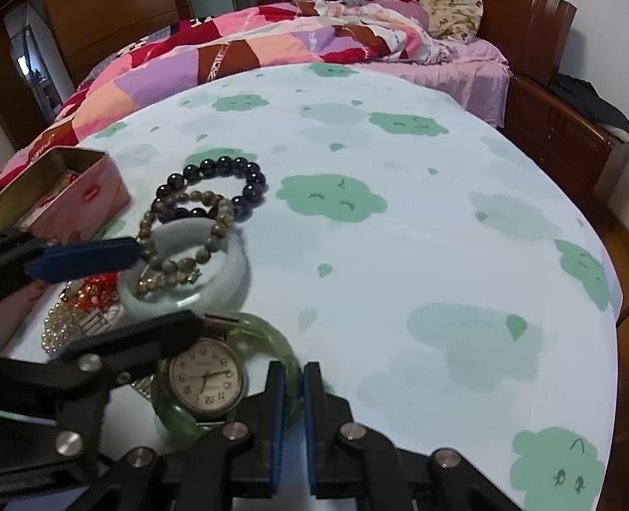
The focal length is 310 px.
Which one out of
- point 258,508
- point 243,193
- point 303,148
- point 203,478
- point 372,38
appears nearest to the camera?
point 203,478

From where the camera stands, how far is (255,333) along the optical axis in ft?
0.400

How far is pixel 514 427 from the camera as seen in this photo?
9.0cm

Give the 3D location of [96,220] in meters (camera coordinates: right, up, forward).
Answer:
(-0.168, 0.033, 0.196)

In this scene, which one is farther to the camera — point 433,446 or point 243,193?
point 243,193

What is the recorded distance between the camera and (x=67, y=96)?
303.5 cm

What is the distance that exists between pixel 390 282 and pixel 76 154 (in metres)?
0.302

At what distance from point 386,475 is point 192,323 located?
3.30 inches

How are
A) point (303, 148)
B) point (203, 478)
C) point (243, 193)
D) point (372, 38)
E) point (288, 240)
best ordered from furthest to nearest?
1. point (372, 38)
2. point (303, 148)
3. point (243, 193)
4. point (288, 240)
5. point (203, 478)

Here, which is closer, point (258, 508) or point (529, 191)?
point (258, 508)

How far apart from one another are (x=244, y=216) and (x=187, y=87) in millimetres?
743

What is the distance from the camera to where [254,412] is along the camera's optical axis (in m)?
0.083

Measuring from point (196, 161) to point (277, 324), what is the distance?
0.575ft

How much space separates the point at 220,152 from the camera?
0.808 ft

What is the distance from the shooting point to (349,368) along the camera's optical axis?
0.121 metres

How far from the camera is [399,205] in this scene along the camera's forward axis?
18.2cm

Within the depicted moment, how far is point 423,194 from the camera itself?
0.187m

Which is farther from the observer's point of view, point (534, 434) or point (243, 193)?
point (243, 193)

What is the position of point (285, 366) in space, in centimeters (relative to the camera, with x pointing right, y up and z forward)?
(-1.1, -4.2, 11.0)

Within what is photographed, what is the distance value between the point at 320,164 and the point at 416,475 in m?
0.199

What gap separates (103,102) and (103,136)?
1.737 ft

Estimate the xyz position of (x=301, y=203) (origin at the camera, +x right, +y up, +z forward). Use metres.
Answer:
(-0.008, 0.033, 0.192)

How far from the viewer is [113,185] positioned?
0.201 meters
